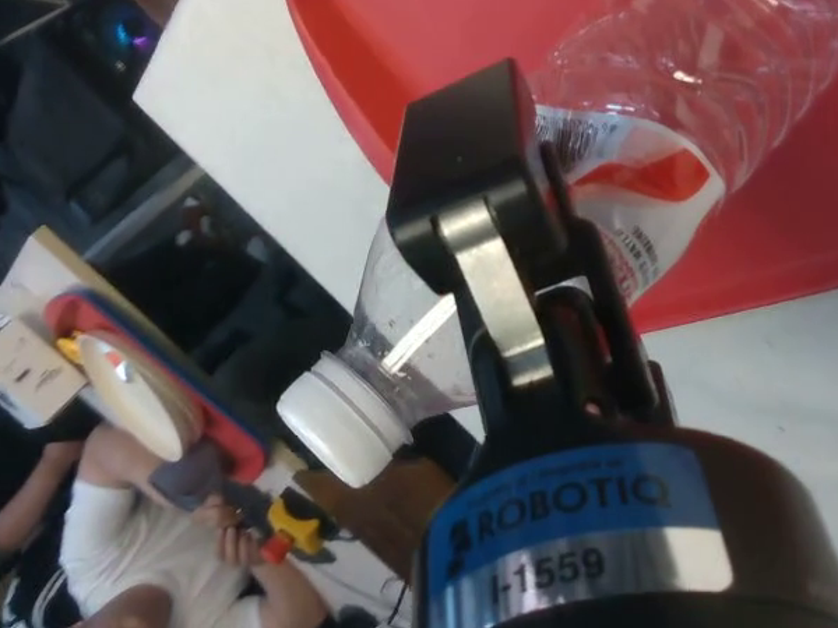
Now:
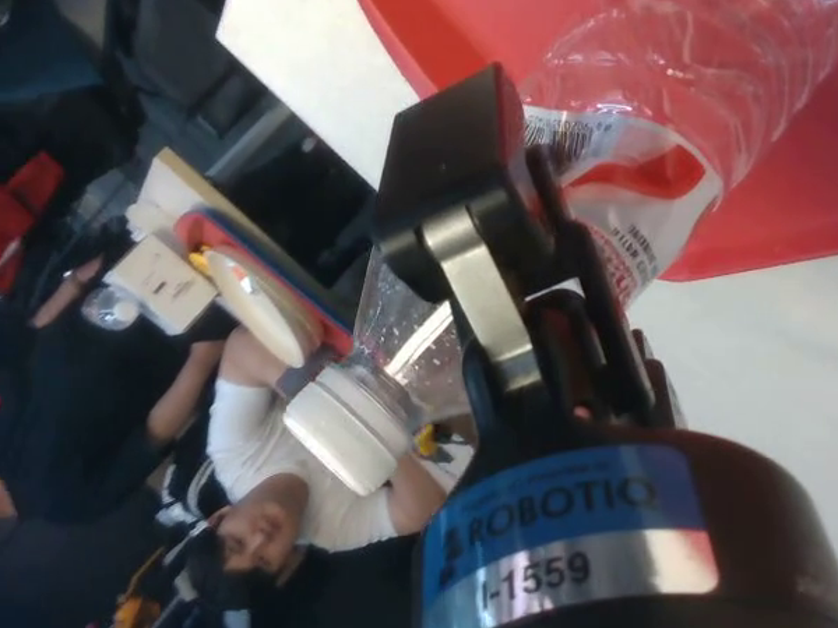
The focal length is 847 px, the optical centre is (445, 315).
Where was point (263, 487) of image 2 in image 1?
[119, 601]
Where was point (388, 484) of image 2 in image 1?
[261, 592]
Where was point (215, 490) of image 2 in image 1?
[66, 604]
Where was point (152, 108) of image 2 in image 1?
[13, 198]
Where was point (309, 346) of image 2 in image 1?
[189, 437]
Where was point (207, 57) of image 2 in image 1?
[94, 138]
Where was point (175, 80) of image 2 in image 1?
[50, 162]
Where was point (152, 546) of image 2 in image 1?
out of view
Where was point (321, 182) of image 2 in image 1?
[197, 275]
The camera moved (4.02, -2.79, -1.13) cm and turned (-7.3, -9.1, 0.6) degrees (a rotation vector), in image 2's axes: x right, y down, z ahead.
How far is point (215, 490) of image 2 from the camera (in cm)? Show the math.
Same point in image 1: (66, 604)
Lens distortion: small
With the camera's turn undone = (66, 604) rotated by (7.3, 9.1, -0.6) degrees = (230, 479)
Disparity in x = 230 - 215 = 15 px
Pixels from centre = 230 - 445 = -215 px
Depth = (focal length * move right - pixels from centre * move ahead) / disparity = (847 * 4.02 - (-215) * (-1.13)) / 15 = (3404.94 - 242.95) / 15 = 3161.99 / 15 = 210.8 cm
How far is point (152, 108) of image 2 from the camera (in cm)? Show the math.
Same point in image 1: (13, 198)
Lens distortion: small
With the camera's turn undone = (13, 198) rotated by (7.3, 9.1, -0.6) degrees = (161, 100)
Disparity in x = 161 - 152 = 9 px, too small to triangulate
Estimated depth: about 291.0 cm
